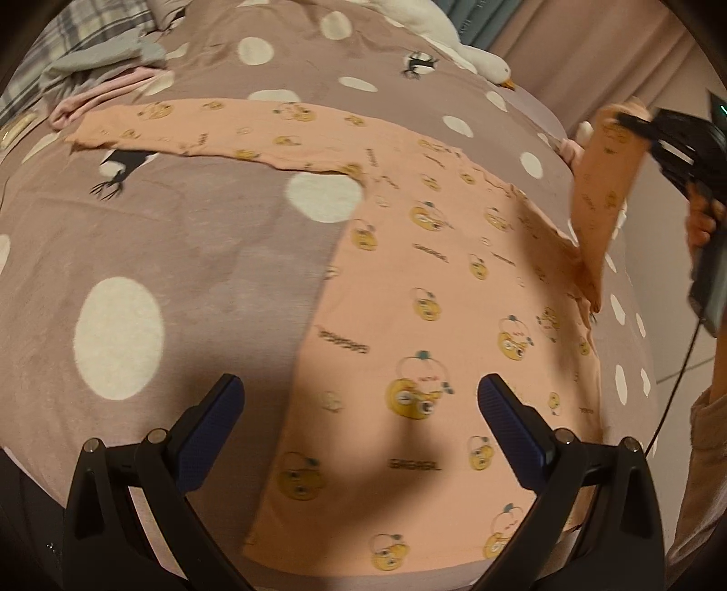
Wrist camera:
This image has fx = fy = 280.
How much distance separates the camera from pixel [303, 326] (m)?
0.158
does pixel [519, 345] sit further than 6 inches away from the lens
Yes
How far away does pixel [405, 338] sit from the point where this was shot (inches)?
7.0
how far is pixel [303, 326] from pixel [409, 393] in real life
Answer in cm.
7.5
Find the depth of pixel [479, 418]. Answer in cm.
17.0
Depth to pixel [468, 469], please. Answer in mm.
148
